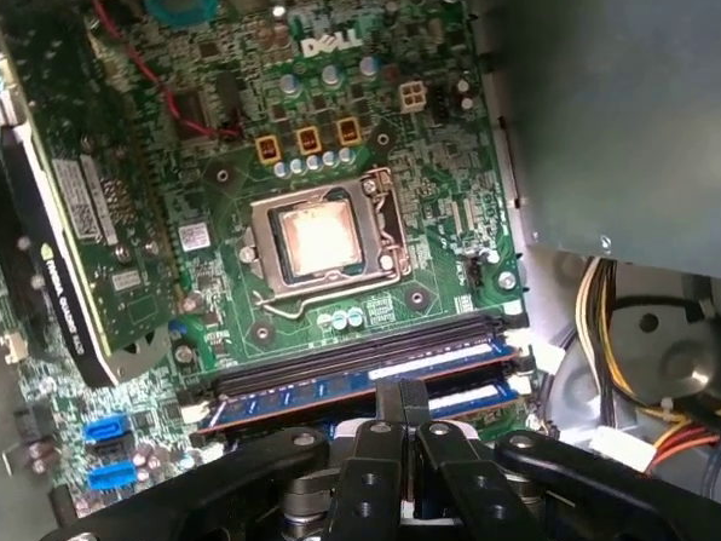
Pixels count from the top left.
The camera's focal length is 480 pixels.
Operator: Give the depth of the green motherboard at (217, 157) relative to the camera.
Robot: 21.8 centimeters
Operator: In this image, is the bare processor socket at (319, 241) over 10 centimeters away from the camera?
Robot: yes
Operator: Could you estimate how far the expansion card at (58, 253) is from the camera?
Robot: 15.1 centimeters
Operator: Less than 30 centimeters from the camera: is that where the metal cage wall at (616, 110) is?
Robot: yes
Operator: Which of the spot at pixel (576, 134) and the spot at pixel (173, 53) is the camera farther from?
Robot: the spot at pixel (173, 53)
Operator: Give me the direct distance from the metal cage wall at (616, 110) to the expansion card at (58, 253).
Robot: 17.5 centimeters
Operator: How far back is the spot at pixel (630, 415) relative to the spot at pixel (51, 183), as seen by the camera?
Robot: 9.4 centimeters
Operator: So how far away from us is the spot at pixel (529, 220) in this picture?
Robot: 22.3 centimeters
